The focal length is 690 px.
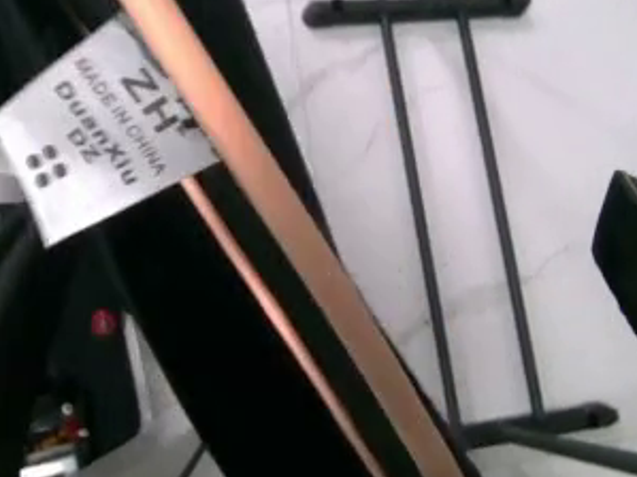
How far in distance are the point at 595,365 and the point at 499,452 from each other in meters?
0.222

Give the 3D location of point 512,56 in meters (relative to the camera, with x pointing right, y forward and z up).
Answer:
(0.345, 1.233, 0.326)

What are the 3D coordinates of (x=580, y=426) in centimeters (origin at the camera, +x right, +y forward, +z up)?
(41.6, 112.3, -29.9)

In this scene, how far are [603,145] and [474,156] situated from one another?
250mm

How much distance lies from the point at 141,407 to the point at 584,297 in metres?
0.775

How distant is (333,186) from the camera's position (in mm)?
1133

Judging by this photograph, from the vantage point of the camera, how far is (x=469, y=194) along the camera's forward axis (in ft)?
3.859

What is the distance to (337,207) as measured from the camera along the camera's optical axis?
3.710ft

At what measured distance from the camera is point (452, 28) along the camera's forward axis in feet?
3.984

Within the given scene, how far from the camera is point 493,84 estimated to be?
121.7 centimetres

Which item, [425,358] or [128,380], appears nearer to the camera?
[128,380]

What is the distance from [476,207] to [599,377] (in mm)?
350

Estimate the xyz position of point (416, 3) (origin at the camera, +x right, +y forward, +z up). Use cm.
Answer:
(16.4, 115.7, 39.7)

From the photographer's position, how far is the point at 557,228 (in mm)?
1200

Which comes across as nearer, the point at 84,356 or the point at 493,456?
the point at 84,356

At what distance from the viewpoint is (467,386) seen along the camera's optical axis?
1127 millimetres

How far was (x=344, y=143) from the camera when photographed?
1146mm

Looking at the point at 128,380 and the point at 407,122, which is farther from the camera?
the point at 407,122

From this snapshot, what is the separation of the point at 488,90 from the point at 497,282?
1.101 feet

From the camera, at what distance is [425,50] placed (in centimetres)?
119.9

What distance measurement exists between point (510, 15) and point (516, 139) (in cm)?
22.7
